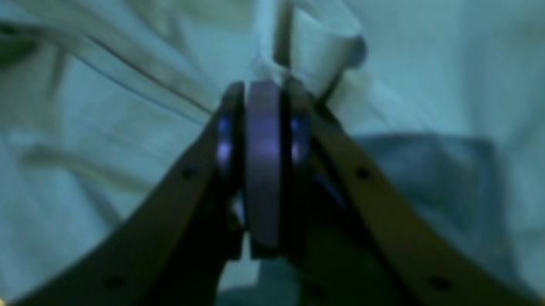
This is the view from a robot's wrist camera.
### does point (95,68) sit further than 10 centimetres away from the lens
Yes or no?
Yes

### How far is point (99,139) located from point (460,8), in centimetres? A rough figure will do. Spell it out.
Thirteen centimetres

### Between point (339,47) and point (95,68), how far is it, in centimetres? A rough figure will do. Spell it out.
Nine centimetres

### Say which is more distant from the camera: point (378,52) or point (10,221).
Point (10,221)

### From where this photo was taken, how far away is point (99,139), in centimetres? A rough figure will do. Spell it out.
Fifteen centimetres

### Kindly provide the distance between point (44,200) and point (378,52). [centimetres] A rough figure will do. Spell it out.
Thirteen centimetres

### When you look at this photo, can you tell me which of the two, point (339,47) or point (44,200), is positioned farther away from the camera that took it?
Point (44,200)

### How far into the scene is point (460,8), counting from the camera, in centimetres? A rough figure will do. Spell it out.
Thirteen centimetres

